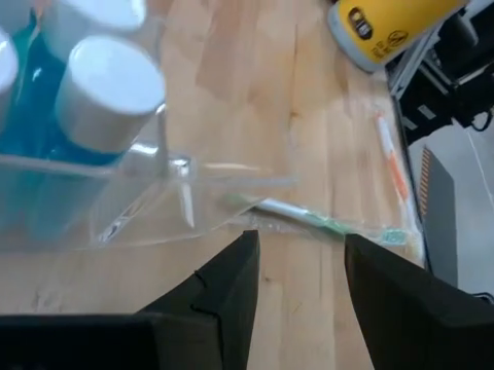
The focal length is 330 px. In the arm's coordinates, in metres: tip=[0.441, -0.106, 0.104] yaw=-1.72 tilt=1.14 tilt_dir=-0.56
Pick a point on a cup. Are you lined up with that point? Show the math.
Cup: at (95, 107)
Where the gripper would land if lowered straight down: (178, 307)
Gap right in the picture ~ -0.071 m
Gap up in the picture ~ 0.009 m
Picture right, in the arm's axes = (cos(yaw), sin(yaw)) = (cos(-1.72), sin(-1.72)) = (-0.149, -0.989)
Picture up, in the arm's axes = (-sin(yaw), cos(yaw)) = (0.989, -0.149)
Move = gap right * picture right + gap up * picture up = -0.071 * (-0.149, -0.989) + 0.009 * (0.989, -0.149) = (0.019, 0.069) m
Goal = tip + move = (0.441, -0.106) + (0.019, 0.069) = (0.460, -0.037) m
Distance to move = sqrt(0.019**2 + 0.069**2) = 0.072 m
Lined up (within 0.02 m)? 0.072 >= 0.02, so no
